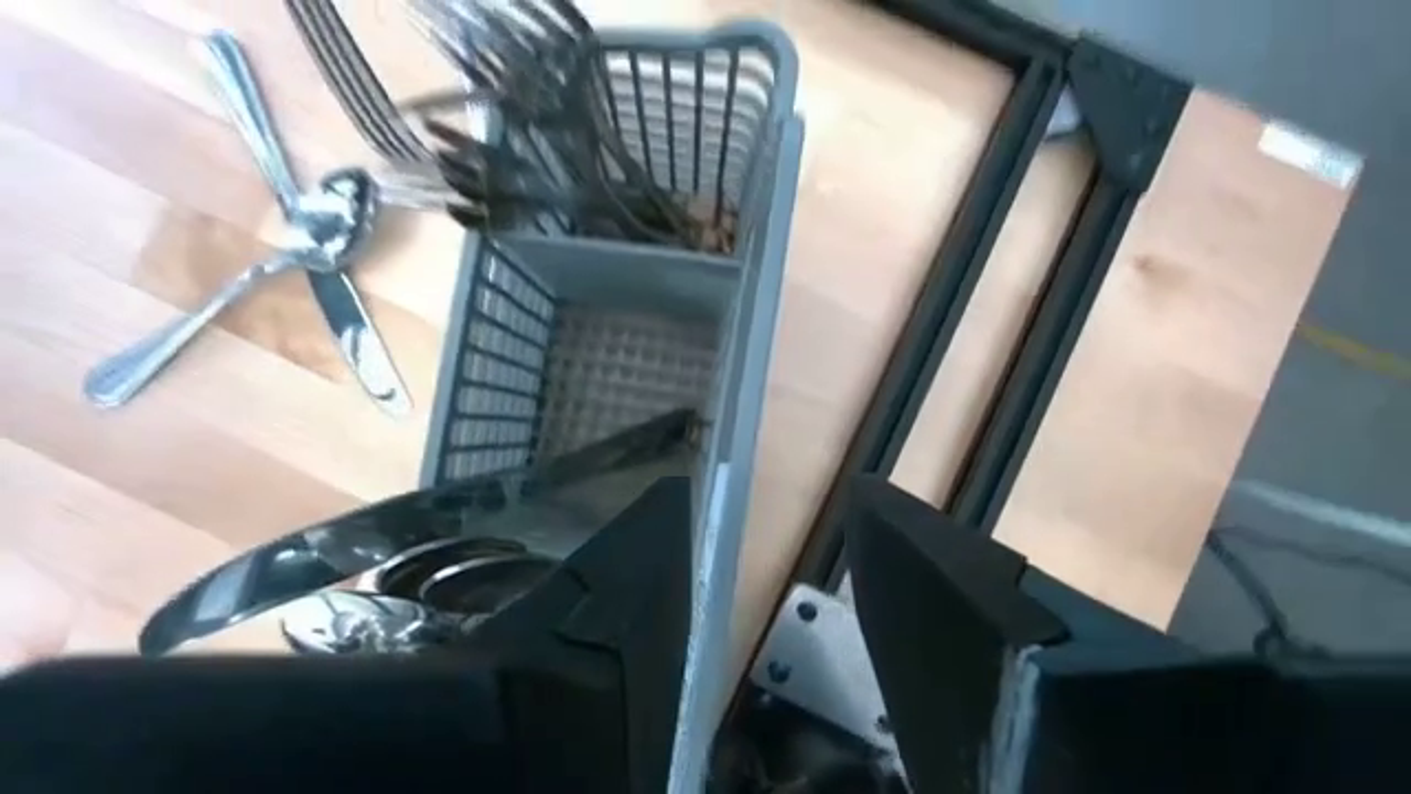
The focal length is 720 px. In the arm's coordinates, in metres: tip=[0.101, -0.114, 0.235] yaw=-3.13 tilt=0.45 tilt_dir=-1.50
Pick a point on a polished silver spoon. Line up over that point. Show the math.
Polished silver spoon: pixel (340, 206)
Going straight down, the gripper lands at: (755, 495)
Offset right in the image ≈ -0.185 m
Offset up in the image ≈ 0.123 m
Image right, in the arm's axes = (cos(yaw), sin(yaw)) = (cos(-3.13), sin(-3.13)) = (-1.000, -0.012)
Image up, in the arm's axes = (-sin(yaw), cos(yaw)) = (0.012, -1.000)
Move = offset right * image right + offset up * image up = -0.185 * (-1.000, -0.012) + 0.123 * (0.012, -1.000) = (0.186, -0.121) m
New position = tip + move = (0.101, -0.114) + (0.186, -0.121) = (0.287, -0.235) m
Length of the move = sqrt(0.186^2 + (-0.121)^2) = 0.222 m
Lined up before the move (within 0.02 m)? 0.222 >= 0.02, so no
